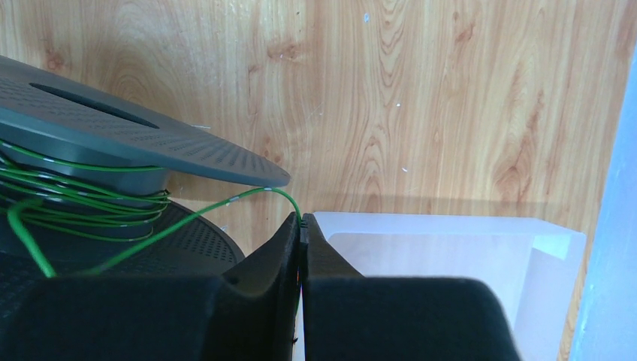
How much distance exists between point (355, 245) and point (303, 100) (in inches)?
5.95

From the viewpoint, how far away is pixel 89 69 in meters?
0.237

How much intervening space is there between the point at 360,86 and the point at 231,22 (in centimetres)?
12.2

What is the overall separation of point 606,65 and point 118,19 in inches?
19.91

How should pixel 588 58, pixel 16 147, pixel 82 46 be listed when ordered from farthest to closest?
pixel 588 58
pixel 82 46
pixel 16 147

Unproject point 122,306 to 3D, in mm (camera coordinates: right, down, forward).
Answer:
(-19, 13, 32)

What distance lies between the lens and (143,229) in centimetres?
16.0

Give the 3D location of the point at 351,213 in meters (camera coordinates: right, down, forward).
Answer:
(0.035, 0.034, 0.314)

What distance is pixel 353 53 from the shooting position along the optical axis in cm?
29.0

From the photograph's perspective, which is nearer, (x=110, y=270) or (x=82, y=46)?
(x=110, y=270)

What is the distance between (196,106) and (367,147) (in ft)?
0.517

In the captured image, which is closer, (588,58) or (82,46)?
(82,46)

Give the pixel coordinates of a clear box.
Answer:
(421, 263)

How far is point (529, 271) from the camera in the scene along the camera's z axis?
0.393 metres

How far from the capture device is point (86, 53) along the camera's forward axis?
0.235 meters

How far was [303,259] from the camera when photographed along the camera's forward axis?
0.096 m

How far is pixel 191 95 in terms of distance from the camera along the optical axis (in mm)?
260

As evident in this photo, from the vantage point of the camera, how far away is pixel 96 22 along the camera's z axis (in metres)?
0.233
